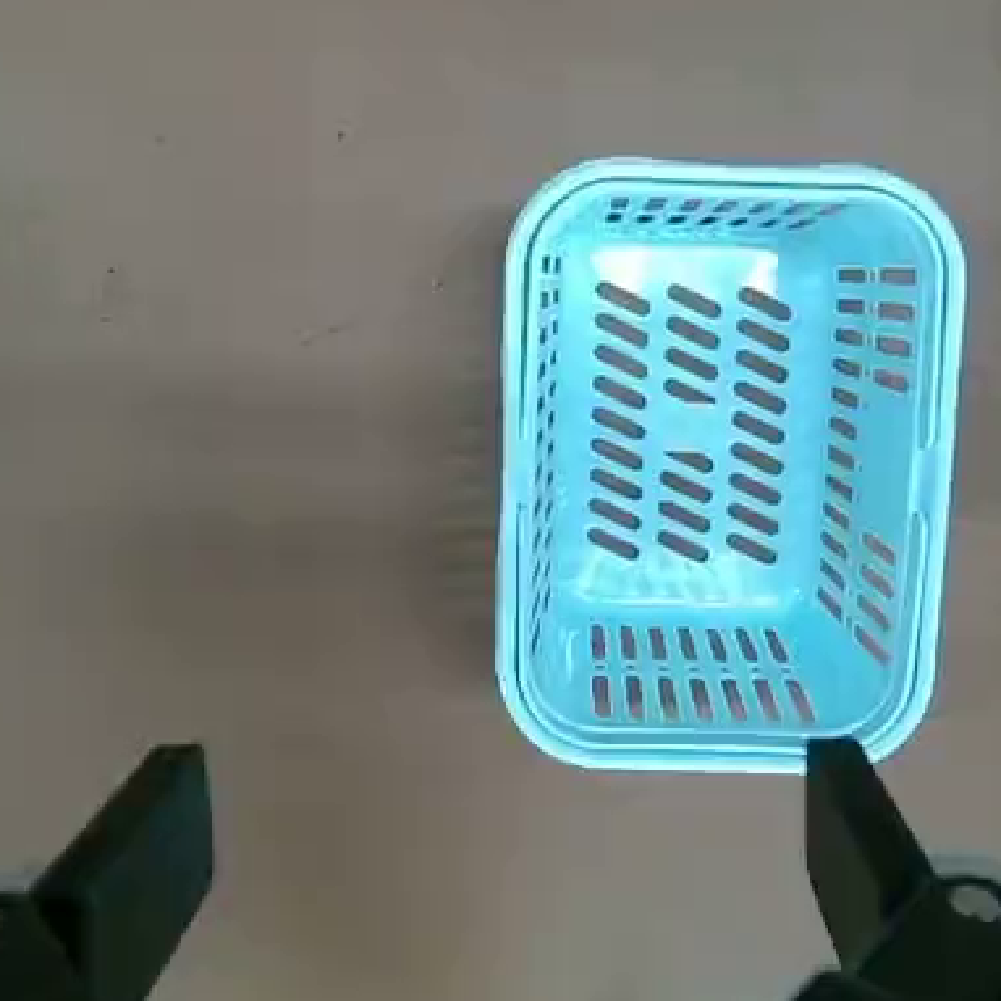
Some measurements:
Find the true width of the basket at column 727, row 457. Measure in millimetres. Around 200 millimetres, I'd say.
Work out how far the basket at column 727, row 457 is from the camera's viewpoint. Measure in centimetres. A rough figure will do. 60 centimetres or so.
